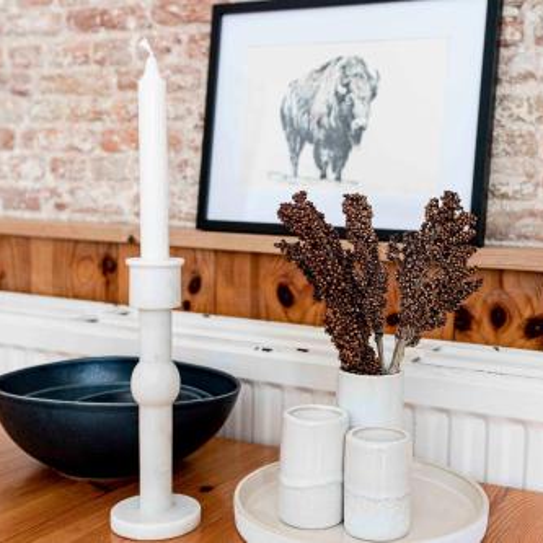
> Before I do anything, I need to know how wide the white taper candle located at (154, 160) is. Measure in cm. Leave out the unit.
2.3
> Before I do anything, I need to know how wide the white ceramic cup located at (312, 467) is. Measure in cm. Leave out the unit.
5.0
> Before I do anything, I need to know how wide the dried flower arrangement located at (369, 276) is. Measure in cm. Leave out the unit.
17.3
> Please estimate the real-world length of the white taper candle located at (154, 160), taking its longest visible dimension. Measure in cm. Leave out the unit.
18.3
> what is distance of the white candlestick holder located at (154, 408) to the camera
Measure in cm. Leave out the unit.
103.5
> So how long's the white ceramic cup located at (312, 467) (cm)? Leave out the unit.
10.2
